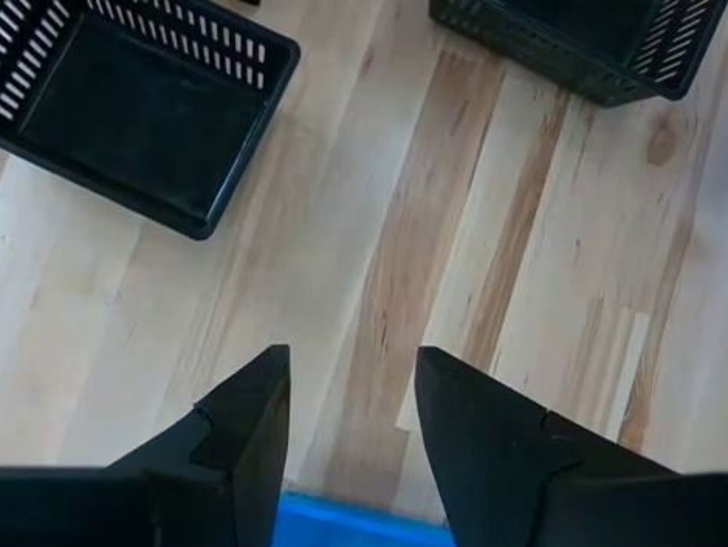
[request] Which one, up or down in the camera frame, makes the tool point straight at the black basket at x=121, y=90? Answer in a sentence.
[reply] For pointing at the black basket at x=121, y=90, the required shift in the wrist image is up.
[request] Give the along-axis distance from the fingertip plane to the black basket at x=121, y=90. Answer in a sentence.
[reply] The approach-axis offset between the TCP and the black basket at x=121, y=90 is 228mm.
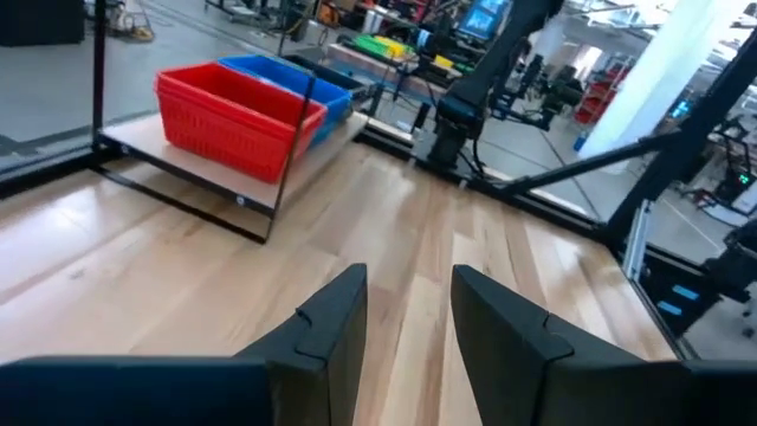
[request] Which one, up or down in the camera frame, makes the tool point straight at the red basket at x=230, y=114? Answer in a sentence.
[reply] For pointing at the red basket, the required shift in the wrist image is up.
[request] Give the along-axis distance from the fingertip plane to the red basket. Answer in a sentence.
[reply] The approach-axis offset between the TCP and the red basket is 291mm.
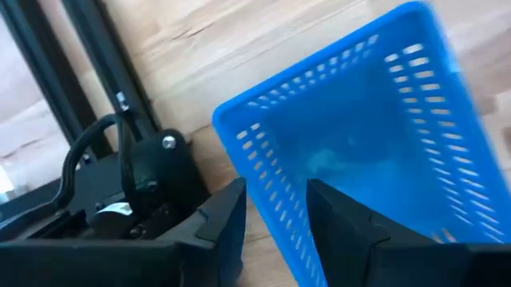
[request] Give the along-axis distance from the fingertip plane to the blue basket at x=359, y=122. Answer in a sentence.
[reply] The approach-axis offset between the TCP and the blue basket is 89mm.
